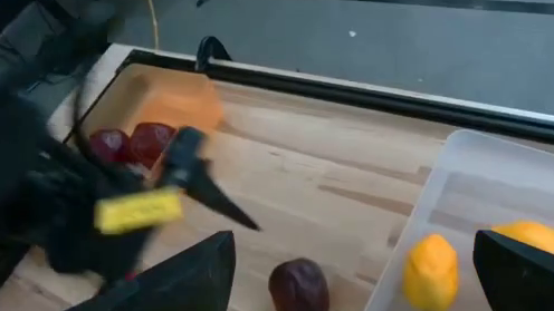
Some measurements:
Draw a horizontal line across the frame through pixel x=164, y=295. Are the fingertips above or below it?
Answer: above
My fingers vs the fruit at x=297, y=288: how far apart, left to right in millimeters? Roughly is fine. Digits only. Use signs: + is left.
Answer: 42
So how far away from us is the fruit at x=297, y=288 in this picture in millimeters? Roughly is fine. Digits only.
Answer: 370
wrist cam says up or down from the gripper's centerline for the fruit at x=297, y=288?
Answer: down
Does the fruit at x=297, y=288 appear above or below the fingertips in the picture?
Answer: below
